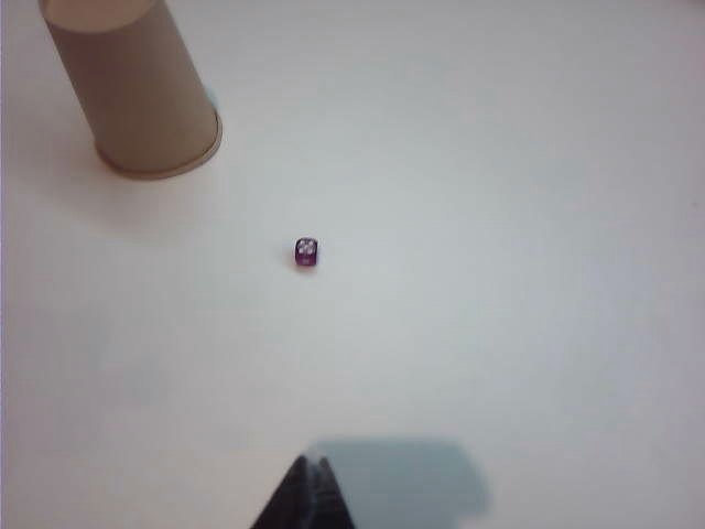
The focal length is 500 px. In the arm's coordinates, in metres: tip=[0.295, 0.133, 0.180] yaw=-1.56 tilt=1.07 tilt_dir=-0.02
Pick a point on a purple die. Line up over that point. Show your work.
Purple die: at (306, 247)
Going straight down, the gripper lands at: (322, 513)
Error right in the picture ≈ -0.017 m
Error up in the picture ≈ 0.128 m
Picture right, in the arm's axes = (cos(yaw), sin(yaw)) = (cos(-1.56), sin(-1.56)) = (0.011, -1.000)
Picture up, in the arm's axes = (-sin(yaw), cos(yaw)) = (1.000, 0.011)
Move = error right * picture right + error up * picture up = -0.017 * (0.011, -1.000) + 0.128 * (1.000, 0.011) = (0.128, 0.018) m
Goal = tip + move = (0.295, 0.133) + (0.128, 0.018) = (0.423, 0.151) m
Distance to move = sqrt(0.128^2 + 0.018^2) = 0.129 m
Lined up before moving (within 0.02 m)? 0.129 >= 0.02, so no
